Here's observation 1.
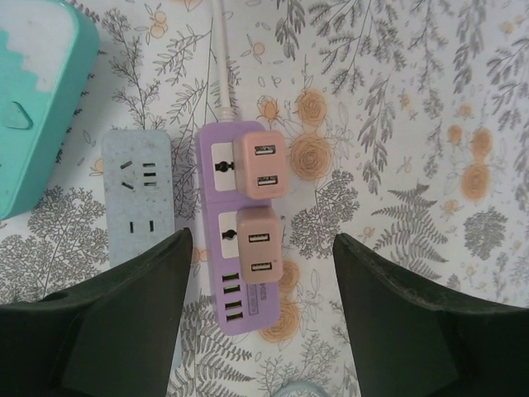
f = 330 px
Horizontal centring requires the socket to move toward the right.
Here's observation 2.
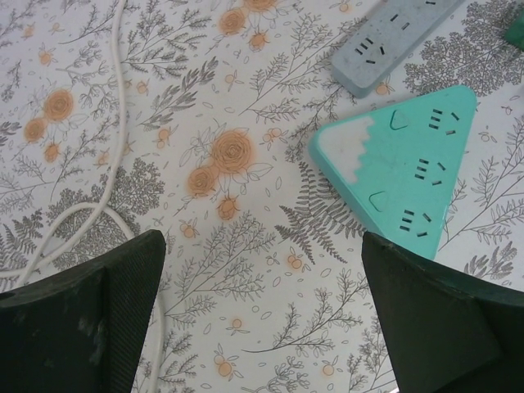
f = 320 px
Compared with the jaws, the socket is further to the right in the image.
